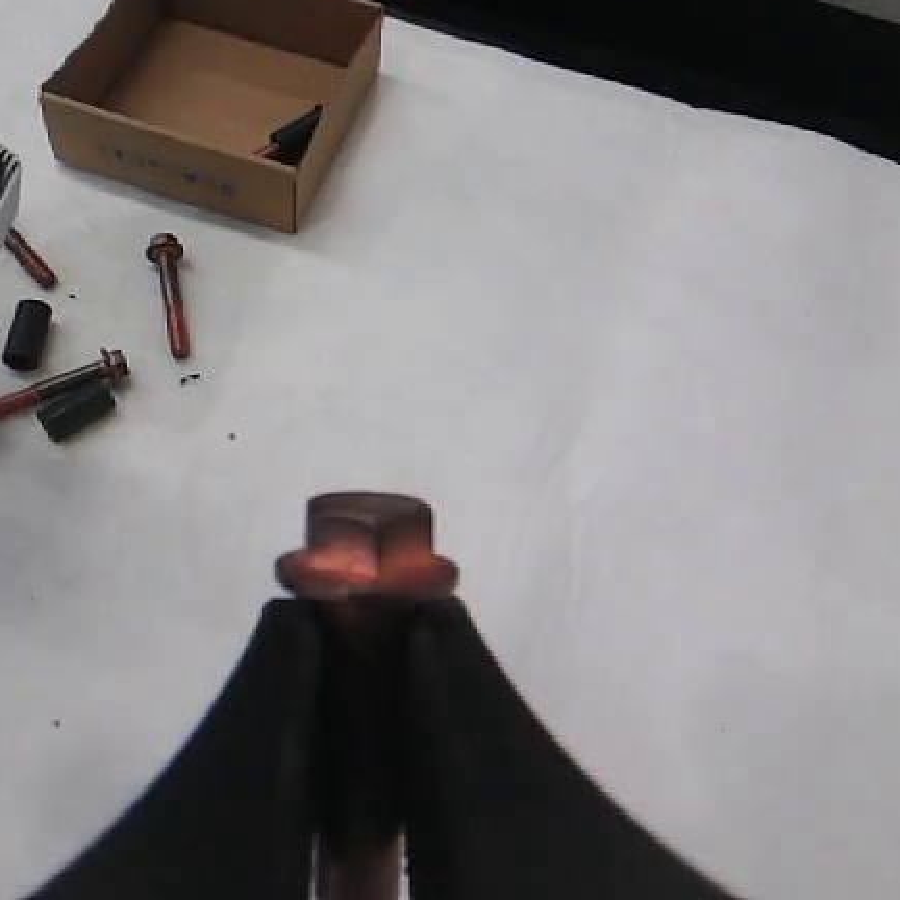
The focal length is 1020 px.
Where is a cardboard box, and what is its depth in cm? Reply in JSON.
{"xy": [211, 51], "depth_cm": 63.5}
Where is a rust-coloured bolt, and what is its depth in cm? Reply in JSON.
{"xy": [165, 248], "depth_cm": 53.8}
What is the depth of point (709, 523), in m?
0.481
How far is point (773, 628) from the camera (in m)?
0.455
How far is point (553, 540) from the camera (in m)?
0.474
